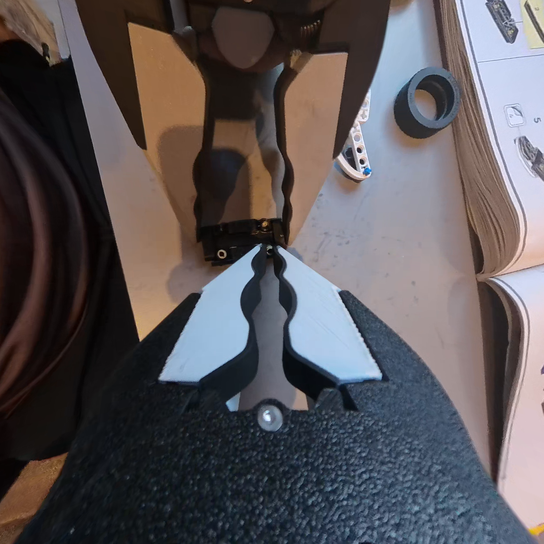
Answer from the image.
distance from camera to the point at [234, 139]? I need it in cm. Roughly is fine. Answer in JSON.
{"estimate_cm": 16}

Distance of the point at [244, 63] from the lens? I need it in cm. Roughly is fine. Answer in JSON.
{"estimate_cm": 11}

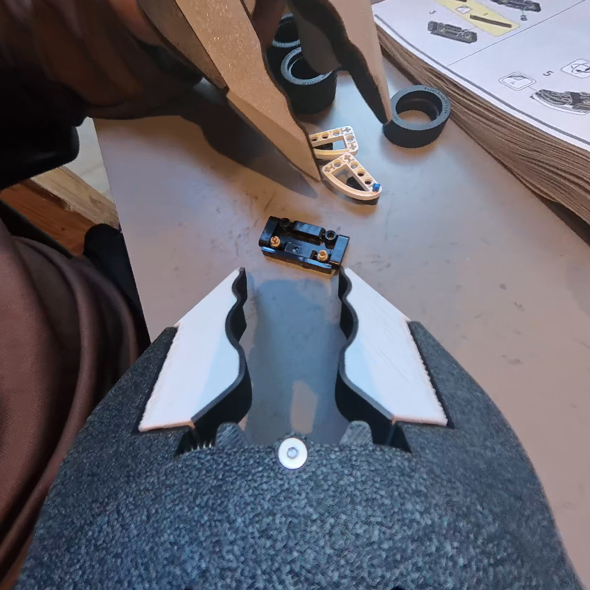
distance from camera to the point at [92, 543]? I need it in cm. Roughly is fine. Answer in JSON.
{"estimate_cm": 4}

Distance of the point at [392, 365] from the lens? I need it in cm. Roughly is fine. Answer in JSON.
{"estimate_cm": 8}

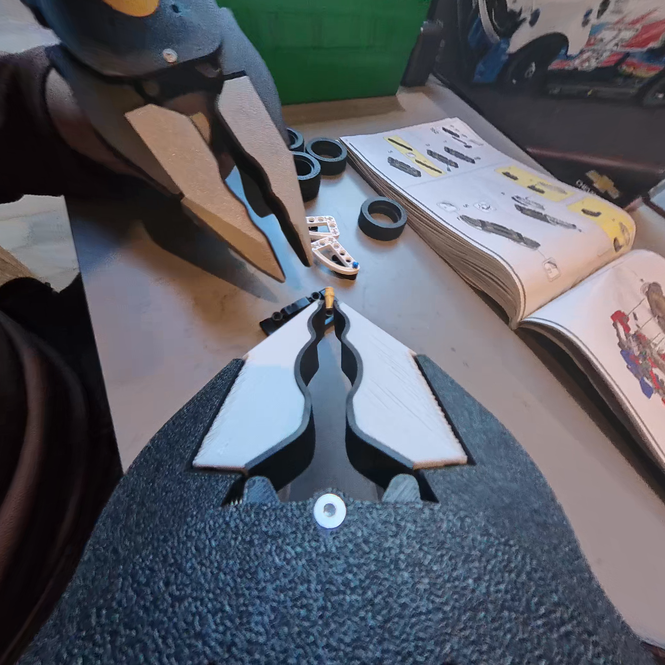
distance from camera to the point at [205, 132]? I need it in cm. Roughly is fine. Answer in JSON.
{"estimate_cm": 16}

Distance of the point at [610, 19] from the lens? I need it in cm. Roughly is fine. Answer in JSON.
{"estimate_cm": 27}

